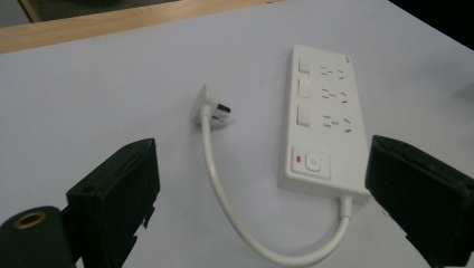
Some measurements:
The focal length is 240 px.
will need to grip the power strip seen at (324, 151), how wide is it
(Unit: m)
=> 0.088 meters.
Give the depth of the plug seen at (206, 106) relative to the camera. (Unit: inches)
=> 9.4 inches.
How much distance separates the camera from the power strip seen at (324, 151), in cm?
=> 23.9 centimeters.
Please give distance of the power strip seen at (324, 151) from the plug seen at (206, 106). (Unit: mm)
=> 124 millimeters.
